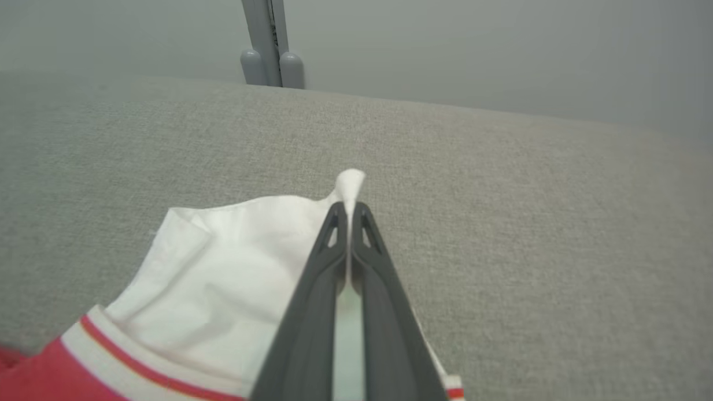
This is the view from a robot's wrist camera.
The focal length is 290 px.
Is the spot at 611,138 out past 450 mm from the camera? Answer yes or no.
No.

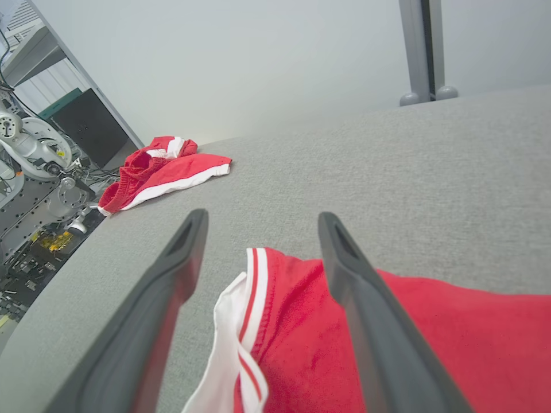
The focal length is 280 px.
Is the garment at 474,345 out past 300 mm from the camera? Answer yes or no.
No.

